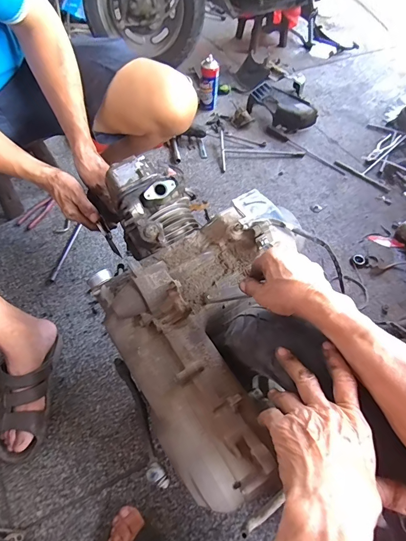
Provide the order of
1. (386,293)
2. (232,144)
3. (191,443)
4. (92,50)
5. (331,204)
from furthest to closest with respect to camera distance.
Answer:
1. (232,144)
2. (331,204)
3. (386,293)
4. (92,50)
5. (191,443)

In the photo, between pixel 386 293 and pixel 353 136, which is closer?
pixel 386 293

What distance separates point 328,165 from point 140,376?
1.019m

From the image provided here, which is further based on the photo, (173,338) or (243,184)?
(243,184)

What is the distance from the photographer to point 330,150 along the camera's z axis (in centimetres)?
124.6

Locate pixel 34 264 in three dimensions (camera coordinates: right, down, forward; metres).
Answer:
(-0.433, -0.015, 0.887)

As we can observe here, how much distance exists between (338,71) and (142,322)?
1654mm

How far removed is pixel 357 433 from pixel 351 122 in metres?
1.388

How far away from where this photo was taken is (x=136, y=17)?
1.310 meters

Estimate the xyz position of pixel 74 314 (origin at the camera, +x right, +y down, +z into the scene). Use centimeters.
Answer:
(-30.0, 10.2, 80.9)

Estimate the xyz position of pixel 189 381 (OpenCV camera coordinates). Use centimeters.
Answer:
(-1.8, 14.4, 45.3)

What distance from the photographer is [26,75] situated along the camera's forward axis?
2.334ft

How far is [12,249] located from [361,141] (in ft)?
4.017

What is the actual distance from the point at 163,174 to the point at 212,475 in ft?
1.506

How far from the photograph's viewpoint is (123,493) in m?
0.612

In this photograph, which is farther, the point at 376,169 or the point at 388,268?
the point at 376,169

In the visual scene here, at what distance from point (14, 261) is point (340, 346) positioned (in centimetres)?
83.7

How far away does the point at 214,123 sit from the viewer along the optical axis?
1297 mm

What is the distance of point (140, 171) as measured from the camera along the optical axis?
0.595 meters

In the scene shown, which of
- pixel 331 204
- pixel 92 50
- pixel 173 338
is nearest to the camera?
pixel 173 338

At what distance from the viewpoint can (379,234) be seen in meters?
1.009

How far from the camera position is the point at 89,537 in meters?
0.573

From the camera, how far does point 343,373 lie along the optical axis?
1.028ft
